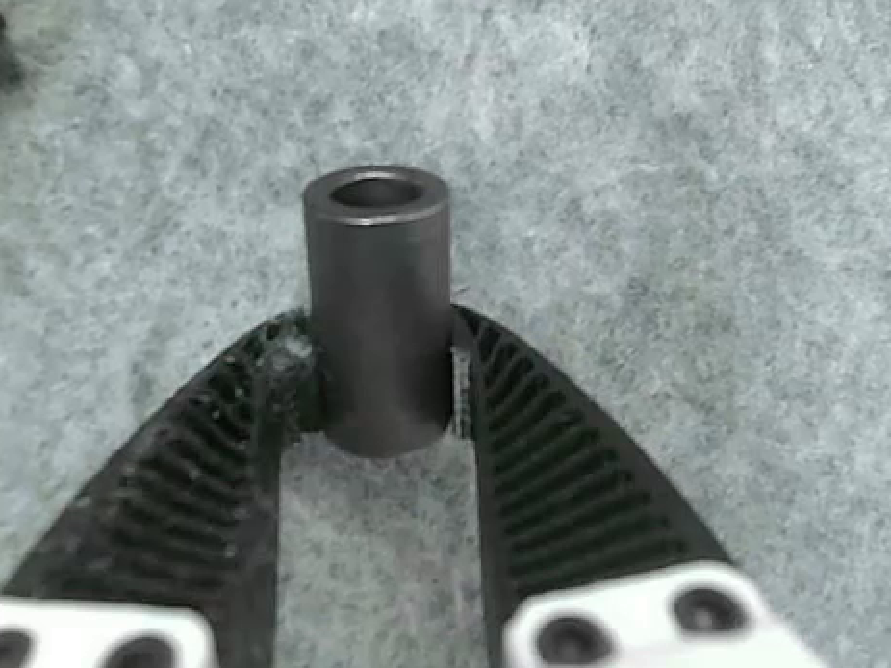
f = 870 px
Operator: What's the end-to-end length of the sleeve seen at <380, 314>? Tell me briefly.
Robot: Measured end to end, the sleeve seen at <380, 314> is approximately 39 mm.
Operator: How wide is the sleeve seen at <380, 314> where the fingers would close on it? Tell me briefly.
Robot: The sleeve seen at <380, 314> has a width of 18 mm.
